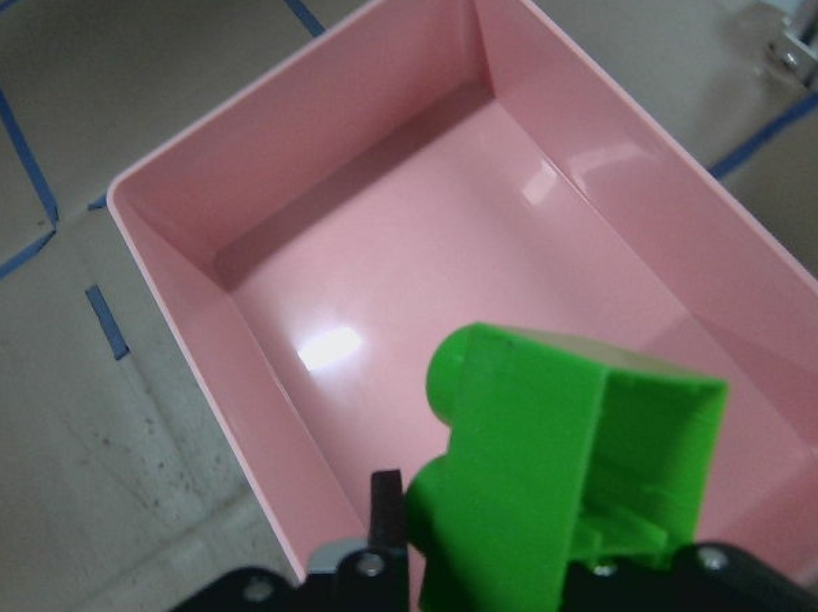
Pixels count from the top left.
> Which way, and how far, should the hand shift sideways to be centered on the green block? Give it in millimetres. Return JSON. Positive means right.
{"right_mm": 18}
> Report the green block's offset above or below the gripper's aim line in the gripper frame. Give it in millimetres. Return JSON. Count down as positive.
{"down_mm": -37}
